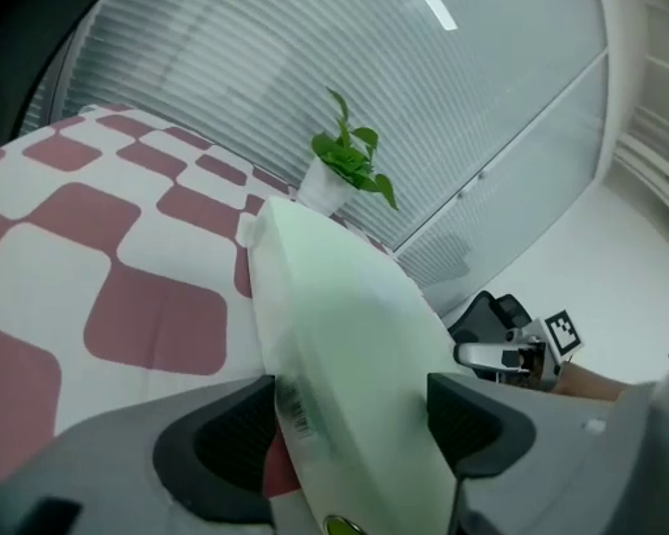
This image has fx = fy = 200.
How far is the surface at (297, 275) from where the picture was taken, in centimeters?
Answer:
12.0 centimeters
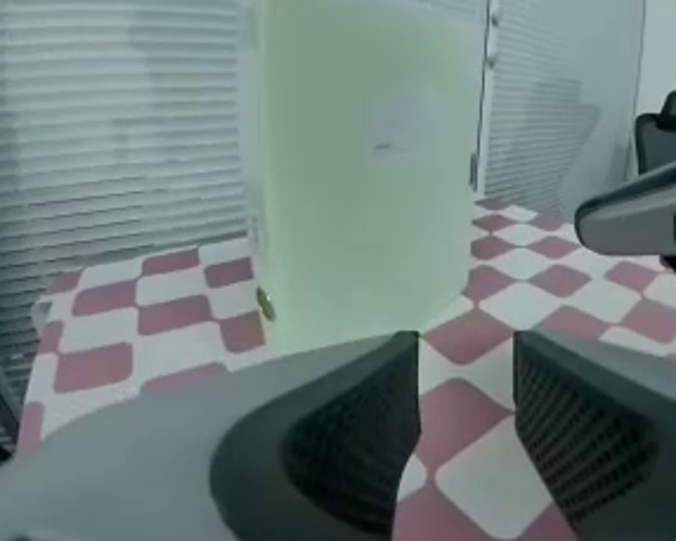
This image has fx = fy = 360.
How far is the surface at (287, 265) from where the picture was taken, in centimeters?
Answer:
27.1 centimeters
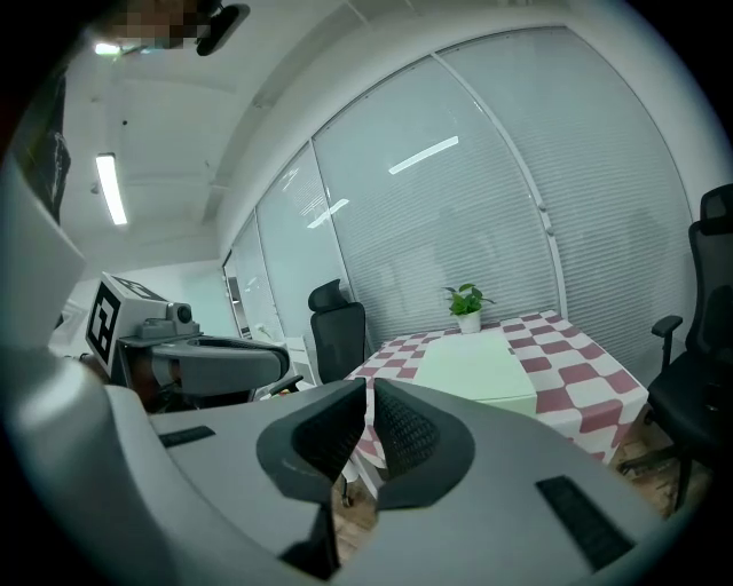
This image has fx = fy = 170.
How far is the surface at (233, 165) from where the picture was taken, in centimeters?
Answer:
202.1 centimeters
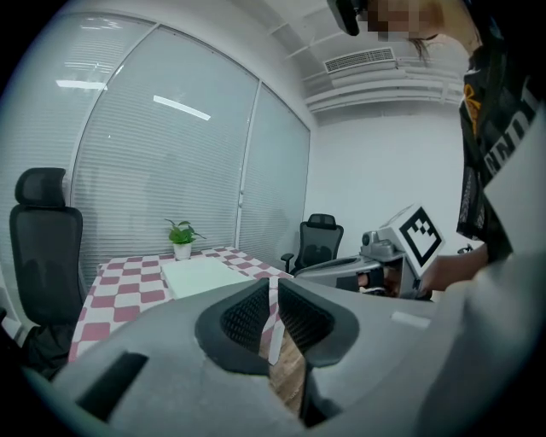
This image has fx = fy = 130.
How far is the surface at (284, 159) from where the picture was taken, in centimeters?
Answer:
139.8 centimeters
